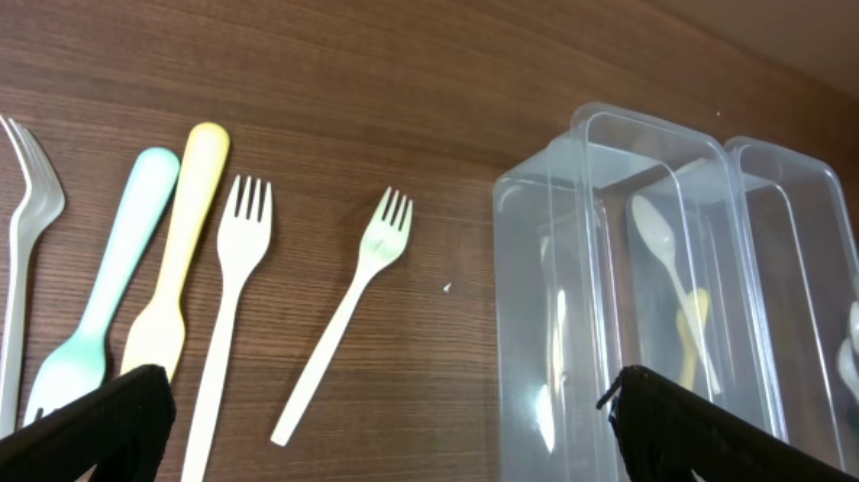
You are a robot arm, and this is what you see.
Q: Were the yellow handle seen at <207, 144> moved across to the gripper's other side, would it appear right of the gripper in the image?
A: yes
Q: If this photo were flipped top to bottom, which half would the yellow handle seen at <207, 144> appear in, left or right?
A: left
